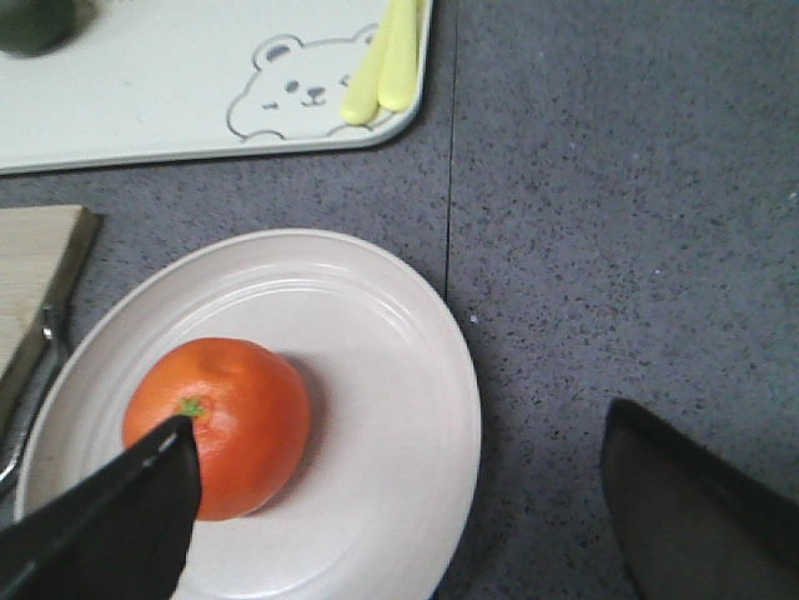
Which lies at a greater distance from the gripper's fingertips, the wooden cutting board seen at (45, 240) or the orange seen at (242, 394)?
The wooden cutting board

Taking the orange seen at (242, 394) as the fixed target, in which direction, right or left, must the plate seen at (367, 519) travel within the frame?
Left

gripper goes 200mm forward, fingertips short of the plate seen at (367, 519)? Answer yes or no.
No

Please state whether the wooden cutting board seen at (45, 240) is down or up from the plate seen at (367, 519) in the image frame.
Up

